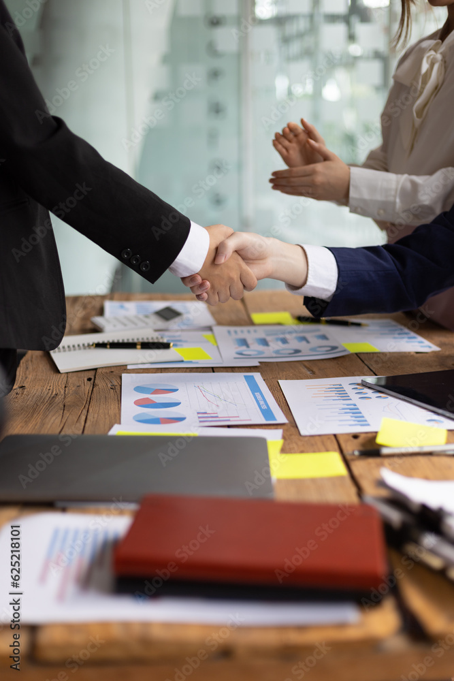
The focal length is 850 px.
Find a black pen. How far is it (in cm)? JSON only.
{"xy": [133, 345], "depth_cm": 150.0}
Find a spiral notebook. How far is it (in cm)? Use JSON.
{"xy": [105, 357], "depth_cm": 144.6}
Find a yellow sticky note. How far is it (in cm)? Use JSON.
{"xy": [307, 465], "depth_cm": 106.2}
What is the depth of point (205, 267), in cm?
150.1
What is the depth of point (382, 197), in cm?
171.5
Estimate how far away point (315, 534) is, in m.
0.870
